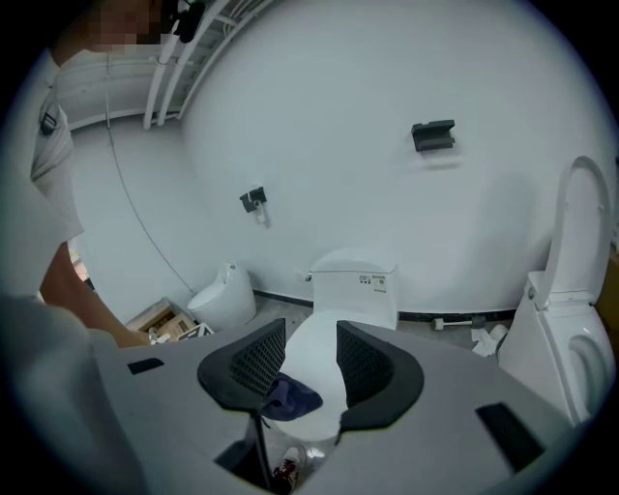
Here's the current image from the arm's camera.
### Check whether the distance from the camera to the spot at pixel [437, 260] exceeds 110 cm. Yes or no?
no

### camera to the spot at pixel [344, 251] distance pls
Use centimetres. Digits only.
63.9

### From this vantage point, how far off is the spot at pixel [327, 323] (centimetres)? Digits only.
55.6

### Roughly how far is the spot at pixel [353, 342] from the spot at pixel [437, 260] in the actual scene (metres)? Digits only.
0.824

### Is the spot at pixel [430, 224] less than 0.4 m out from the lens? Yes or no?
no

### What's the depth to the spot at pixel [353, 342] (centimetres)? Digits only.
8.4

